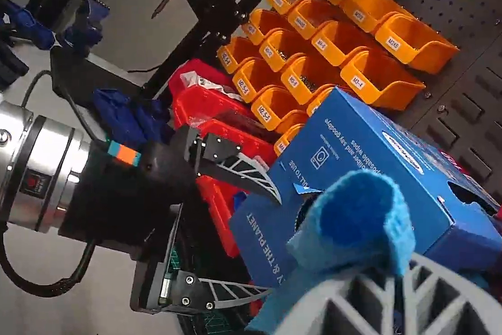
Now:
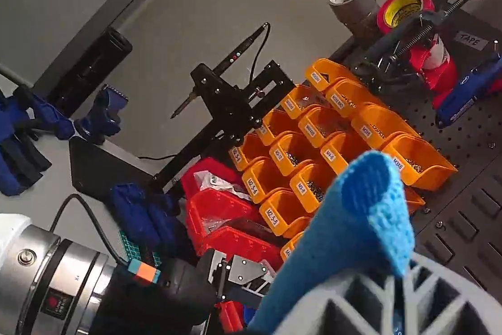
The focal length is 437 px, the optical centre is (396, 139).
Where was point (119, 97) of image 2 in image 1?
[101, 6]
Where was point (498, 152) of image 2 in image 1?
out of view
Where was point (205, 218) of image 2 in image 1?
[193, 116]
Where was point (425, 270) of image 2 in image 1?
on the gripper
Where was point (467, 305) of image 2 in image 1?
on the gripper
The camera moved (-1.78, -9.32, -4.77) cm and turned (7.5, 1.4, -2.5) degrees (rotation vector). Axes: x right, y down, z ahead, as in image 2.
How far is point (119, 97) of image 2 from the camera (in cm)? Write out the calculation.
Same point in image 1: (101, 6)
Lens distortion: too large to triangulate
Estimated depth ≈ 84.7 cm
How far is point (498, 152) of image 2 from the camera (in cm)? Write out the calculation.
Same point in image 1: out of view, so can't triangulate
Estimated depth ≈ 70.8 cm
